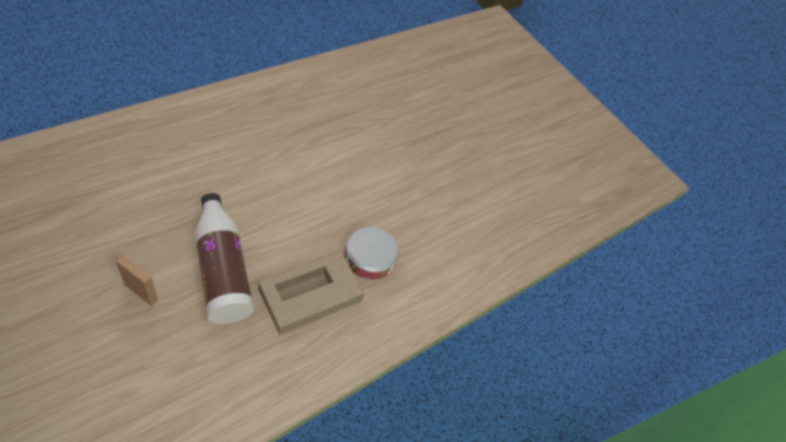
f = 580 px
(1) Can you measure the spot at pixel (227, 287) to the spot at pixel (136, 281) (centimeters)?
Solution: 12.1 cm
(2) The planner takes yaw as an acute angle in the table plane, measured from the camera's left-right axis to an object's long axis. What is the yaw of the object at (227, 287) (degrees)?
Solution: 72 degrees
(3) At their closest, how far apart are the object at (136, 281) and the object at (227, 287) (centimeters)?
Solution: 6.3 cm
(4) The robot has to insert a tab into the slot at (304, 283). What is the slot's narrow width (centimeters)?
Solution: 3.0 cm
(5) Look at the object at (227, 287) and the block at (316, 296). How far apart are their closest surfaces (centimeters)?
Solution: 1.5 cm
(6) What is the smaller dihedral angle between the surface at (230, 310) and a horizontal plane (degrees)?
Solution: 89 degrees
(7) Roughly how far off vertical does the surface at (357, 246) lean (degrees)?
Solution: 90 degrees
